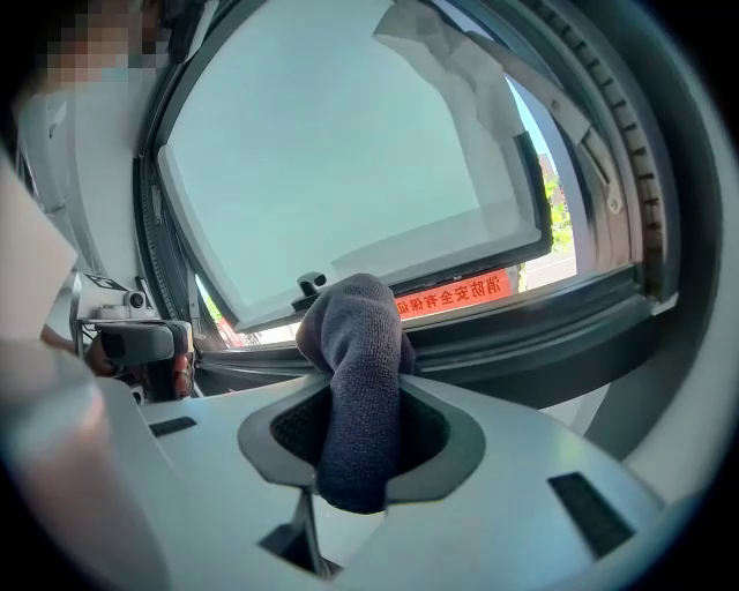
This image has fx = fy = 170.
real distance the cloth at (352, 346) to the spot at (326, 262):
0.27 meters.
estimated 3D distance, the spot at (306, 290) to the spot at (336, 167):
0.22 meters.
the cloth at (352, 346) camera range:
0.08 meters.
